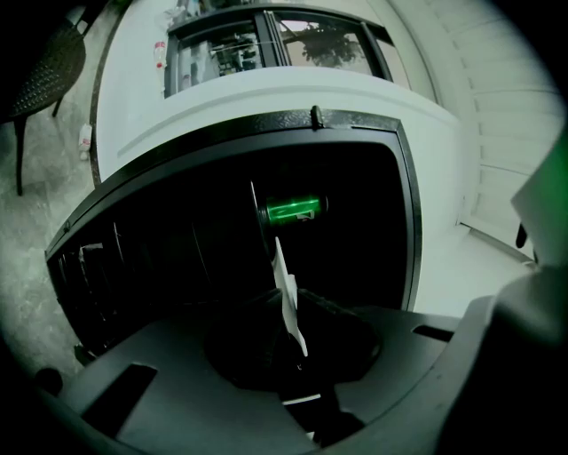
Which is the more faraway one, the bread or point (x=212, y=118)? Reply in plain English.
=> I don't see the bread anywhere in the frame.
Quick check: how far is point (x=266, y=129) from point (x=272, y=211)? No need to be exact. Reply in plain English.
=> It comes to 15 cm.
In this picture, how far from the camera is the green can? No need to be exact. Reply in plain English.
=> Looks like 23 cm.
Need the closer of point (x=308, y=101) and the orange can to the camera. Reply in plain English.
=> There isn't an orange can in this view.
